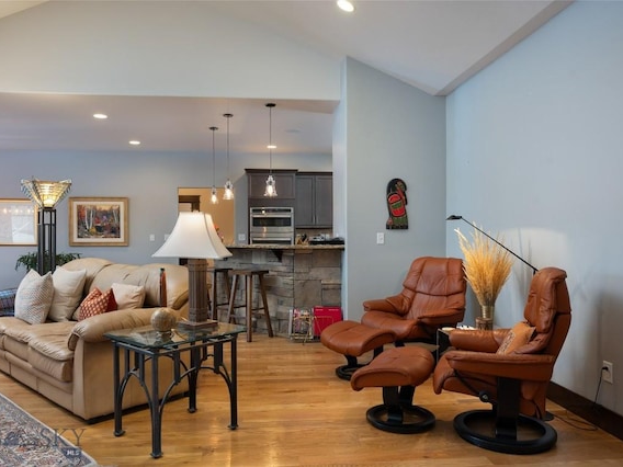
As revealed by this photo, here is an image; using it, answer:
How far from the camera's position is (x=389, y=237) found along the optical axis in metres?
5.12

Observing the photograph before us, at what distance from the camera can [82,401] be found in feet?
9.87

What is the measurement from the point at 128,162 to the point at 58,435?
6.31 meters

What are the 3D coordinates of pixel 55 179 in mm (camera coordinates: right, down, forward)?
(-4373, -926, 8307)

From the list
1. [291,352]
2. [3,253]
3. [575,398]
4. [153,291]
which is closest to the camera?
[575,398]

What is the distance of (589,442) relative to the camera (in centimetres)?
279

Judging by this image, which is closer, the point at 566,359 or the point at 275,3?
the point at 566,359

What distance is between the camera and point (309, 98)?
204 inches

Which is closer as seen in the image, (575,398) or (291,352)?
(575,398)

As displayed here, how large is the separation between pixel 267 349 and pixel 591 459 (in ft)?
10.0

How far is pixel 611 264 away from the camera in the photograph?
290 centimetres

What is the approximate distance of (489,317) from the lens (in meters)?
3.70

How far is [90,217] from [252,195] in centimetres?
280

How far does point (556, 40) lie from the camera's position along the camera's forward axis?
11.0 ft

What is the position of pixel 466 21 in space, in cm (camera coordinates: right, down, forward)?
(115, -158, 367)

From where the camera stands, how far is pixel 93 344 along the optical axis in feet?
10.1

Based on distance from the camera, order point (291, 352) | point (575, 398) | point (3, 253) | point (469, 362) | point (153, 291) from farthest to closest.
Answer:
1. point (3, 253)
2. point (291, 352)
3. point (153, 291)
4. point (575, 398)
5. point (469, 362)

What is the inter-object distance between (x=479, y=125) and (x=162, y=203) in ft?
18.8

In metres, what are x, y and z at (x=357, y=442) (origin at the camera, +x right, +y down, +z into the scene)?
(0.26, 1.19, 2.79)

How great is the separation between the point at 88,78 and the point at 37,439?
353cm

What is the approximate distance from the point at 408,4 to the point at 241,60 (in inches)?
77.5

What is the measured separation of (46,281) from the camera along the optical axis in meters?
4.13

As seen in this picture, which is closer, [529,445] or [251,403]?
[529,445]
